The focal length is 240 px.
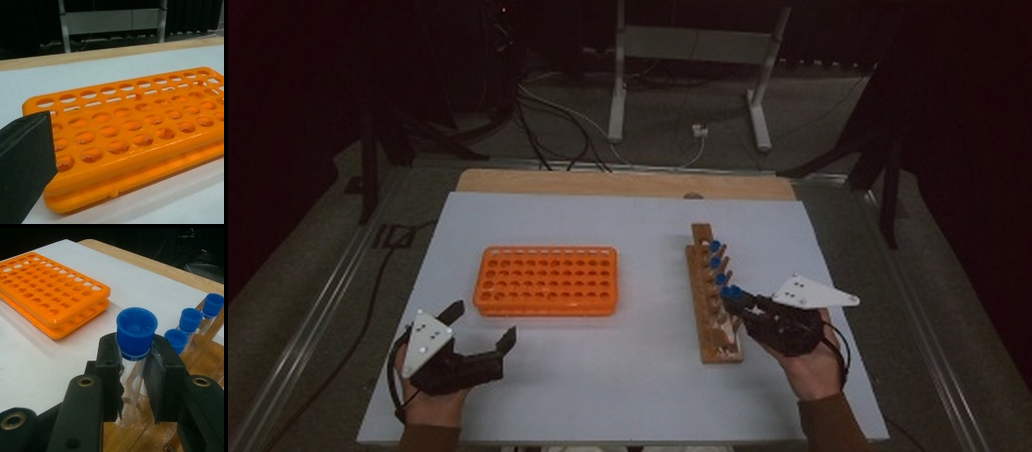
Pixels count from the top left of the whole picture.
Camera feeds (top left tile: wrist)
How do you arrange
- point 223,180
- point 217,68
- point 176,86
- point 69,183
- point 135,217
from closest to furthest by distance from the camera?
point 69,183 → point 135,217 → point 223,180 → point 176,86 → point 217,68

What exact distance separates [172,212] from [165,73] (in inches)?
6.83

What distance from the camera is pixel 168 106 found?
9.70 inches

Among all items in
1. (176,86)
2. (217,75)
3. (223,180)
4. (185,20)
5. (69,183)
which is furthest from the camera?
(185,20)

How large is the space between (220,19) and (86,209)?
2.920 metres

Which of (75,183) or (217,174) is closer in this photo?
(75,183)

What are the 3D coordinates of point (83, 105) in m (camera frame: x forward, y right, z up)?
(0.250, -0.028, 0.007)

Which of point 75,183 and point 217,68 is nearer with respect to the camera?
point 75,183

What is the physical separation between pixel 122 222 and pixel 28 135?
5.81 inches

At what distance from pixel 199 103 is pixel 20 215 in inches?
8.54

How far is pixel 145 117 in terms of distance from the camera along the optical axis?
0.231m

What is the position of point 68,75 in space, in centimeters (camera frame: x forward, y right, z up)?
(40.7, -7.0, 6.0)

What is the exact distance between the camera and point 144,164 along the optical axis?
0.194m

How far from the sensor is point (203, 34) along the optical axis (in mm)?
2543

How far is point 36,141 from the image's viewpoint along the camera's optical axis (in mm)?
81

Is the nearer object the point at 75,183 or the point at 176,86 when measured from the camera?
the point at 75,183

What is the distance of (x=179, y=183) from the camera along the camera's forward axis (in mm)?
222

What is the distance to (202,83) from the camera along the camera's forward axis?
290mm

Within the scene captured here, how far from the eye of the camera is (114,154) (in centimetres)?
19.1

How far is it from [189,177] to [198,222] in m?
0.047

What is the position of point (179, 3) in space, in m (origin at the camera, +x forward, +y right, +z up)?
(2.305, 0.681, 1.090)

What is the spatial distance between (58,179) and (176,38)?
98.06 inches

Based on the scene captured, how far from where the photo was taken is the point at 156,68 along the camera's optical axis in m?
0.429
